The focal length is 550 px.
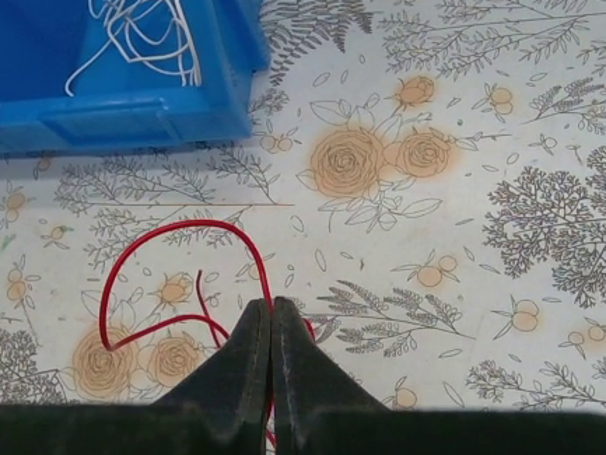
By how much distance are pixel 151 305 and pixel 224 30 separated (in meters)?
0.15

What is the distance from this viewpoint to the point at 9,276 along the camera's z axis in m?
0.33

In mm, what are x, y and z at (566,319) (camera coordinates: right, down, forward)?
(120, 42, 254)

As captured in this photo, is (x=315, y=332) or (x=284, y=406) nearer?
(x=284, y=406)

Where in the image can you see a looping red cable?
(189, 223)

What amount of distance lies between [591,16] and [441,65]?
8.2 cm

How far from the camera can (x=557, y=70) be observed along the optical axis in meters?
0.30

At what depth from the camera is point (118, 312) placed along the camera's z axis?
302mm

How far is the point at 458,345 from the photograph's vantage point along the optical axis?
0.852 ft

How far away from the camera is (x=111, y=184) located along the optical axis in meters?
0.33

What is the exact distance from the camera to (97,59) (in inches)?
14.35

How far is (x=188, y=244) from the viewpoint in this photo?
0.31 meters

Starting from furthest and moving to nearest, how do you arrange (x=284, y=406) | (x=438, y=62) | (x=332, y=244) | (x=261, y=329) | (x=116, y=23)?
(x=116, y=23)
(x=438, y=62)
(x=332, y=244)
(x=261, y=329)
(x=284, y=406)

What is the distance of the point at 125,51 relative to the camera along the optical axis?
1.184 ft

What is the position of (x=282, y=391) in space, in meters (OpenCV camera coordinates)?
(-0.003, 0.026, 0.086)

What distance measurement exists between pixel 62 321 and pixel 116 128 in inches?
4.52

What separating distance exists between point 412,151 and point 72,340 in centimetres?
21.5

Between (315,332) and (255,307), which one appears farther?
(315,332)
